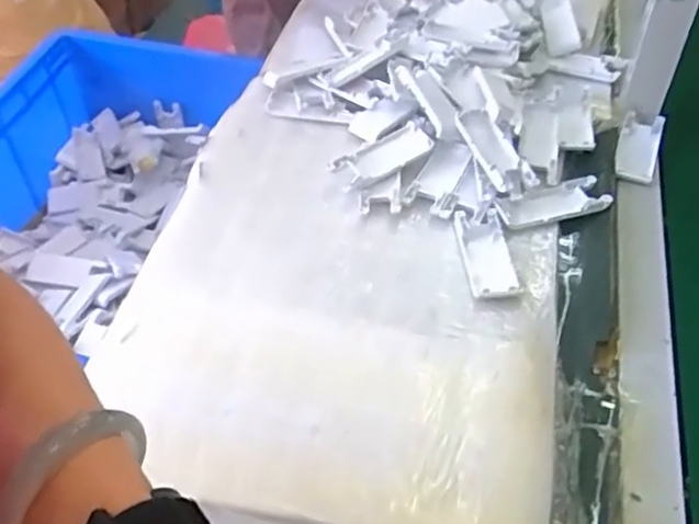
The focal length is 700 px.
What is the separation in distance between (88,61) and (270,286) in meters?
0.609

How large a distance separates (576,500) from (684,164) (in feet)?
1.995

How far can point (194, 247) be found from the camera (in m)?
0.635

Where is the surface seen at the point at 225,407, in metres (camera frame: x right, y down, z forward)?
(-0.091, 0.106, 0.509)

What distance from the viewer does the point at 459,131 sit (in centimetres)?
68.8

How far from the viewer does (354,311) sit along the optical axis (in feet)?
1.876

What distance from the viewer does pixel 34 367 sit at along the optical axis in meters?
0.330

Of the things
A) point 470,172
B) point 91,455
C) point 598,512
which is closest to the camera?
point 91,455

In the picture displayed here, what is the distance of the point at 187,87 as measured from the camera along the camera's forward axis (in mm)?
1008

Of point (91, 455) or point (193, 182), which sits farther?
point (193, 182)

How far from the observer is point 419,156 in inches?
27.08

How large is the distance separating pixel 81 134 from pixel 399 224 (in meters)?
0.642

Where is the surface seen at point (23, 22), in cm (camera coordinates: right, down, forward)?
(-75.0, -55.1, 160.1)

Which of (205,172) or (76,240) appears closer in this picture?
(205,172)

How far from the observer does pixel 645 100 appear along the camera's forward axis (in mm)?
752

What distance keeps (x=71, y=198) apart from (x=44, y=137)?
97 millimetres

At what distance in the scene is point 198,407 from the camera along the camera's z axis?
1.660 feet

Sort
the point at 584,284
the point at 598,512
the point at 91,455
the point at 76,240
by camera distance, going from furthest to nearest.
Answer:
the point at 76,240, the point at 584,284, the point at 598,512, the point at 91,455

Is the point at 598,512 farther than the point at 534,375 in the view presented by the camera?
No

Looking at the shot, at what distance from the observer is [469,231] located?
2.083ft

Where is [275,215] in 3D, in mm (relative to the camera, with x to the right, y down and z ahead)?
(-71, -45, 668)

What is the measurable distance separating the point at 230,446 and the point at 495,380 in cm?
20.1

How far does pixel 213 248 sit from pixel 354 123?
0.713 feet
